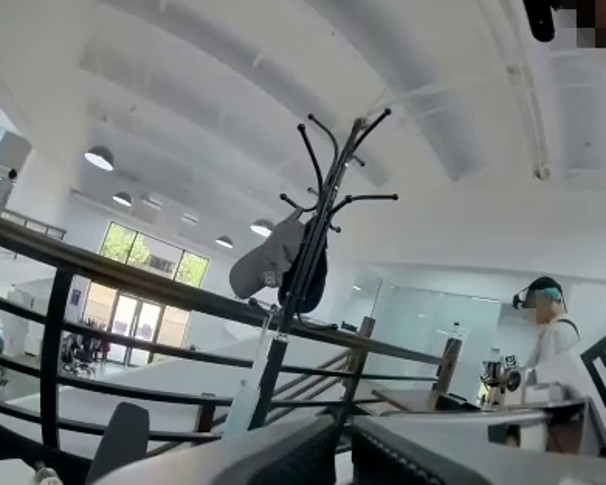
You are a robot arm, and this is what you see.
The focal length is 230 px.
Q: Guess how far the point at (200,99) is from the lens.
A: 355.7 cm.
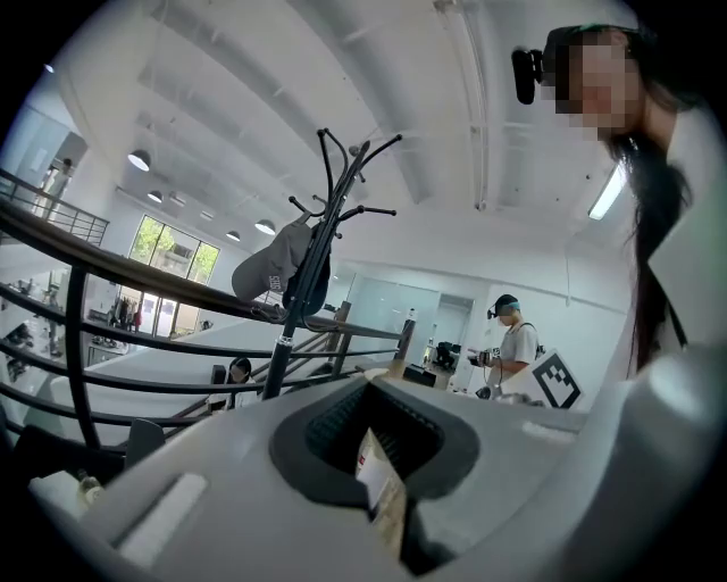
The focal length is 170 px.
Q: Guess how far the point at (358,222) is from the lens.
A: 366.2 cm.
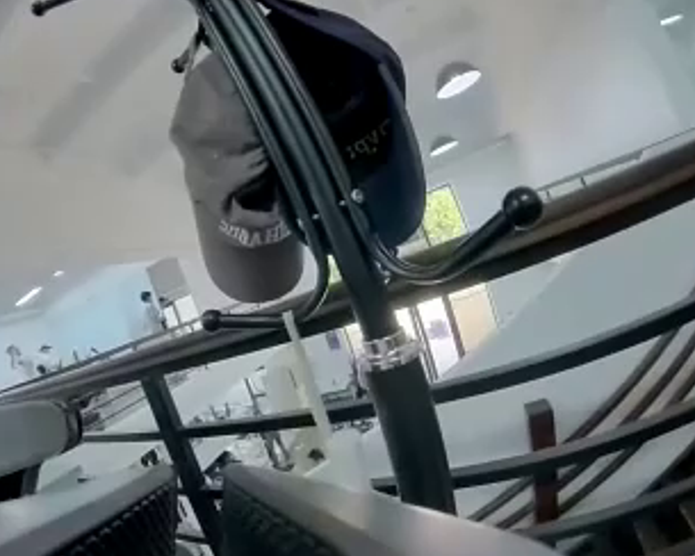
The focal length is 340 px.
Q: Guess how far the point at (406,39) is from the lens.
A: 409.5 cm.
